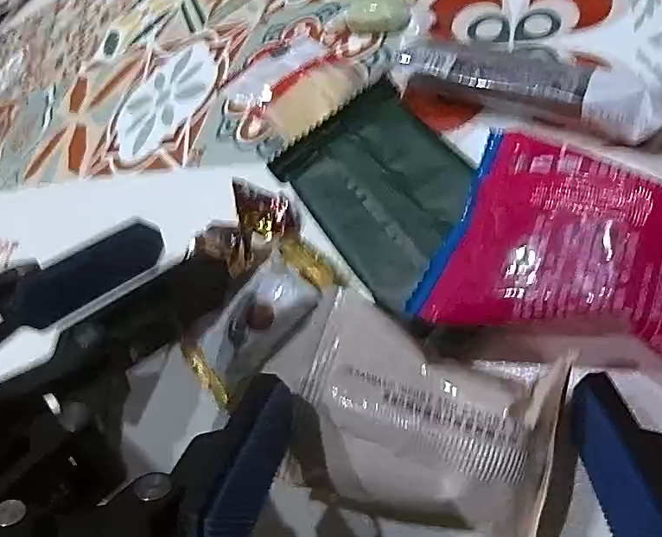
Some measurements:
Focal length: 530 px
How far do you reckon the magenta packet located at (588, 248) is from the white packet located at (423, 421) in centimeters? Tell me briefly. Roughly 5.0 cm.
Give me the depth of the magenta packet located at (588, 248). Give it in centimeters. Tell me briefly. 10.3 cm.
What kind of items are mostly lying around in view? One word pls Packets
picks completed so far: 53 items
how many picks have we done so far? We've done 53 picks so far.
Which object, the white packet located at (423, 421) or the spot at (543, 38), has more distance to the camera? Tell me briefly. Probably the spot at (543, 38).
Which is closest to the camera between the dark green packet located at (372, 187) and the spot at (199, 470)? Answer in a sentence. The spot at (199, 470) is closer to the camera.
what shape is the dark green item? It's a flat rectangle with a zigzag-cut end.
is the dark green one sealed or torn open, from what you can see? It looks sealed, with its visible crimped end intact.
